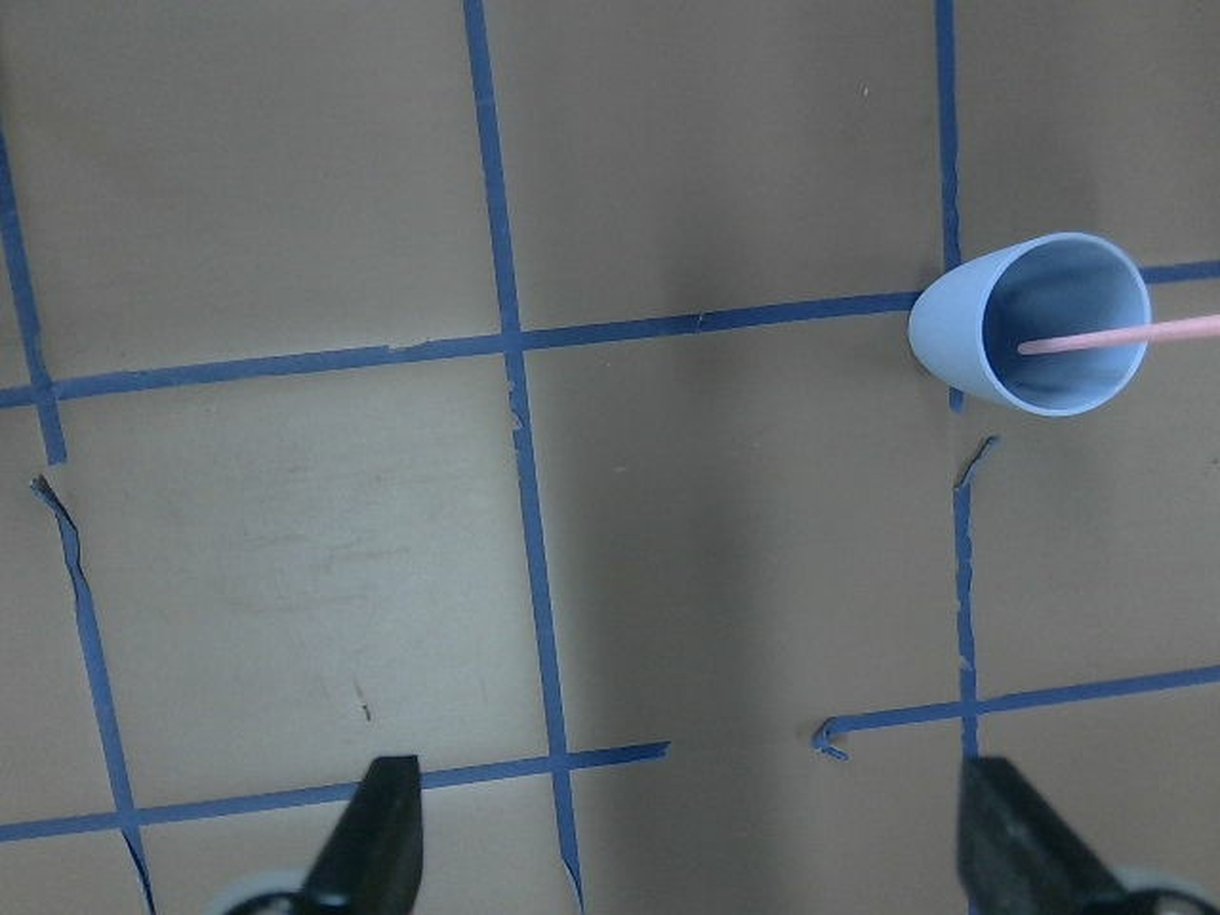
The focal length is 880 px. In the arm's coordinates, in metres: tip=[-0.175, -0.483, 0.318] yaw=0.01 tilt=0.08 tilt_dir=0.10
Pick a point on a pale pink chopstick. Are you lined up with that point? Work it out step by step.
Pale pink chopstick: pixel (1171, 328)
Spot straight below the gripper: (593, 506)
Offset right in the image ≈ 0.236 m
Offset up in the image ≈ 0.085 m
Image right, in the arm's axes = (cos(yaw), sin(yaw)) = (cos(0.01), sin(0.01)) = (1.000, 0.010)
Image up, in the arm's axes = (-sin(yaw), cos(yaw)) = (-0.010, 1.000)
Move = offset right × image right + offset up × image up = 0.236 × (1.000, 0.010) + 0.085 × (-0.010, 1.000) = (0.235, 0.087) m
New position = tip + move = (-0.175, -0.483) + (0.235, 0.087) = (0.060, -0.396) m
Distance to move = √(0.235² + 0.087²) = 0.251 m
Lined up (within 0.02 m)? 0.251 ≥ 0.02, so no
